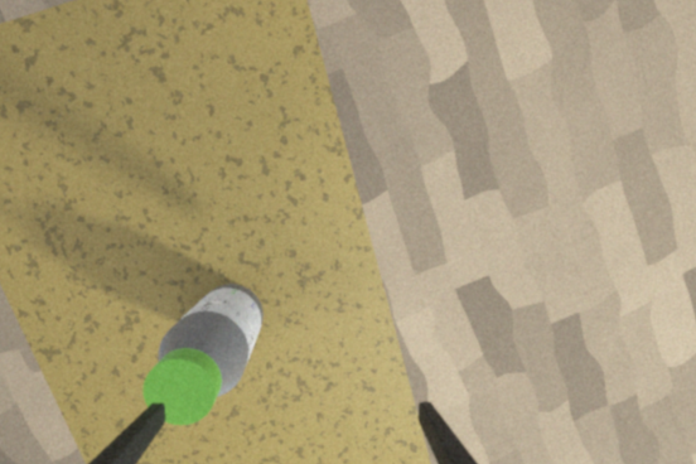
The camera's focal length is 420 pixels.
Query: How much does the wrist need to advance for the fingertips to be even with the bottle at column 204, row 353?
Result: About 3 centimetres.
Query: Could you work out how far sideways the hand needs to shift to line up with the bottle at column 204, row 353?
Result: Left by 4 centimetres.
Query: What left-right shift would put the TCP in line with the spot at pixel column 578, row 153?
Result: Right by 19 centimetres.
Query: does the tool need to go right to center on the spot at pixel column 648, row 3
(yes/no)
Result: Yes.
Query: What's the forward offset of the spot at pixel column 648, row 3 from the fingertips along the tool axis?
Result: About 14 centimetres.
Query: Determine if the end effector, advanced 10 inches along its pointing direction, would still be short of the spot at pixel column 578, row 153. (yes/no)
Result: No.
